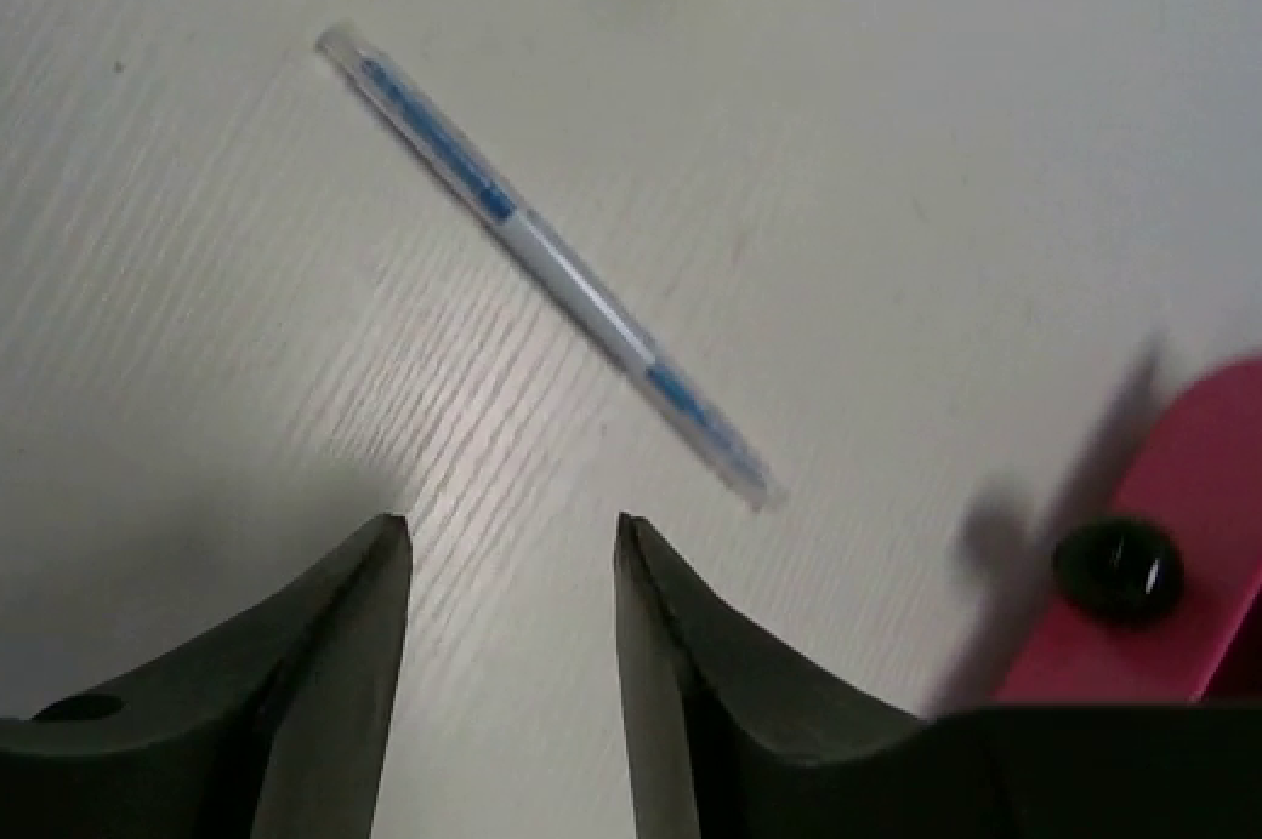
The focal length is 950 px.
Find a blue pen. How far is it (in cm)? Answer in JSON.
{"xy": [530, 238], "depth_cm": 21.7}
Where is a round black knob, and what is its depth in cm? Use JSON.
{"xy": [1117, 566], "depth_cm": 24.1}
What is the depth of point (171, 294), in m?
0.19
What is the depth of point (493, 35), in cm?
21.7
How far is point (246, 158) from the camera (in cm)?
19.8
